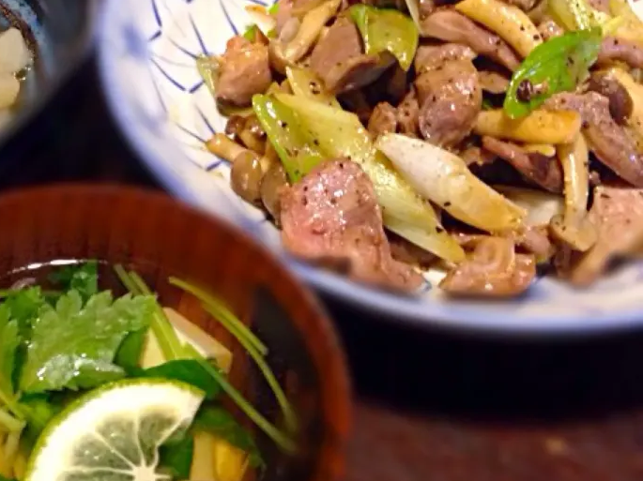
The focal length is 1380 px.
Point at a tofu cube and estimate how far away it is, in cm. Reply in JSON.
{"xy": [186, 338], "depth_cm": 28.6}
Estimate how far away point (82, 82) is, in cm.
33.2
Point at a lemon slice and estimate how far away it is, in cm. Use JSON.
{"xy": [101, 478], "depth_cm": 26.6}
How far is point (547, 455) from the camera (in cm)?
28.1
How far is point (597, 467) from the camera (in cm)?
28.0
